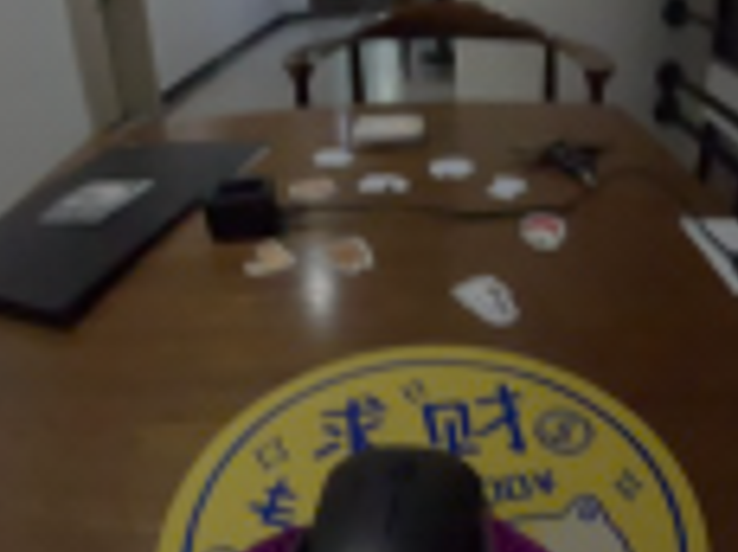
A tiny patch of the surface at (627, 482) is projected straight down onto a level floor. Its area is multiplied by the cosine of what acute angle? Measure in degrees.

about 0 deg

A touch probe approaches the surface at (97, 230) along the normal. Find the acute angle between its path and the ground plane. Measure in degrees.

about 88 deg

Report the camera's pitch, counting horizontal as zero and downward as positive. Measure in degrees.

about 33 deg

